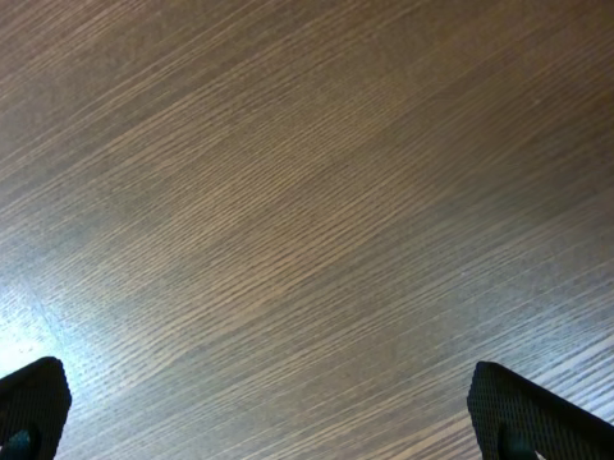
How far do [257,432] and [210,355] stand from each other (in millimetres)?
57

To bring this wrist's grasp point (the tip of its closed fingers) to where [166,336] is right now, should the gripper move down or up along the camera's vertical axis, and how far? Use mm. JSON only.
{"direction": "down", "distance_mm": 33}

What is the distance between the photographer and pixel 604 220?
257 mm

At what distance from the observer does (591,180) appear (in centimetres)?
25.7

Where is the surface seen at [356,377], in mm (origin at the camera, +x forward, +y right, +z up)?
(258, 30, -91)

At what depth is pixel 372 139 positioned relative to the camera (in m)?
0.254

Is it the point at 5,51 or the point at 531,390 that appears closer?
the point at 531,390

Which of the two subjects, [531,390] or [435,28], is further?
[435,28]

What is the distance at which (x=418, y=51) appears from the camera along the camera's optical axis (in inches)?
9.97

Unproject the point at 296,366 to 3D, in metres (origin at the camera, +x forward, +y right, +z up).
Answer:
(0.258, -0.007, -0.084)

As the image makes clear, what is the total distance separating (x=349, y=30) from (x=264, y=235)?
0.443 feet

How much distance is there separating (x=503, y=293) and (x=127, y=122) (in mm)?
254

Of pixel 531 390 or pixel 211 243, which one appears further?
pixel 211 243

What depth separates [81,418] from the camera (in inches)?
10.13

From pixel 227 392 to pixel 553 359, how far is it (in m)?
0.198

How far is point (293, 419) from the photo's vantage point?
10.19 inches

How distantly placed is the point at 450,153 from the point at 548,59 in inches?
3.07

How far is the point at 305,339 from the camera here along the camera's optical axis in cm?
25.7

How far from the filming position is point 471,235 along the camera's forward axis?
25.7cm

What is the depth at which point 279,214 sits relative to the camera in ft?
0.837

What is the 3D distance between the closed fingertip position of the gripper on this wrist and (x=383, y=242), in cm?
17.3

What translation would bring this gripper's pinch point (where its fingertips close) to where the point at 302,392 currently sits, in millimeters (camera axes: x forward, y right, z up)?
(164, 6, -67)

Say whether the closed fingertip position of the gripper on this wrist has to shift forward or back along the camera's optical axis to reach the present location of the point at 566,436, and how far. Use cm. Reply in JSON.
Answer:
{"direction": "back", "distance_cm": 2.5}

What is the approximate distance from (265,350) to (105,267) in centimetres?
11.5

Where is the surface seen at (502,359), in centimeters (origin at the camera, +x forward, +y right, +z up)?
(25.9, 11.6, -7.8)
